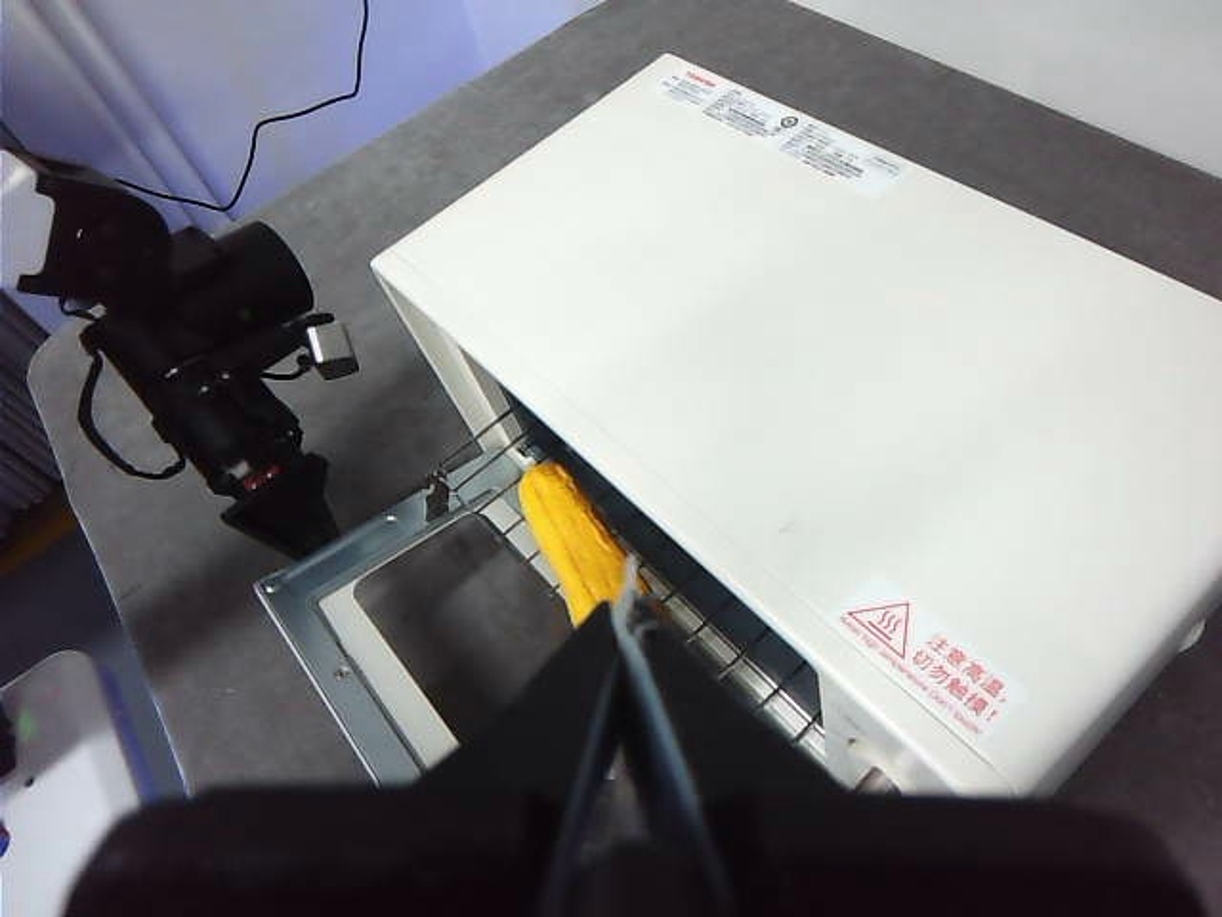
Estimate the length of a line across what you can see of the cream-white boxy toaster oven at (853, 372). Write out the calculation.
Physical span: about 24.3 cm
Endpoints: (655, 588), (1007, 206)
Span in the image = sqrt((1007 - 655)^2 + (588 - 206)^2) = 519 px
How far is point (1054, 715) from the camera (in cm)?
24.2
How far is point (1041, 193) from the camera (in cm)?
60.7
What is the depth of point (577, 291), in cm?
38.0
